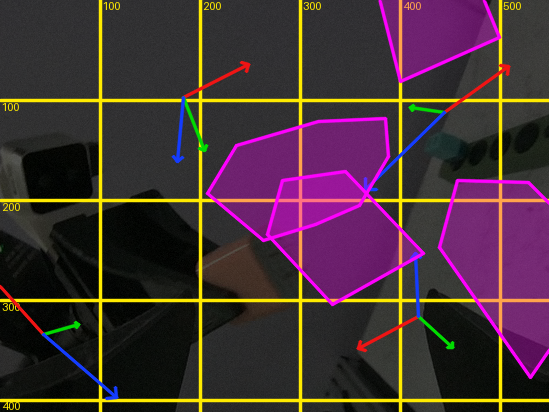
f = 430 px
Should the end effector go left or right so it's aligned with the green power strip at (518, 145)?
The green power strip at (518, 145)? right.

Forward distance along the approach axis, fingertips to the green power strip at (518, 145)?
31.7 cm in the pointing direction.

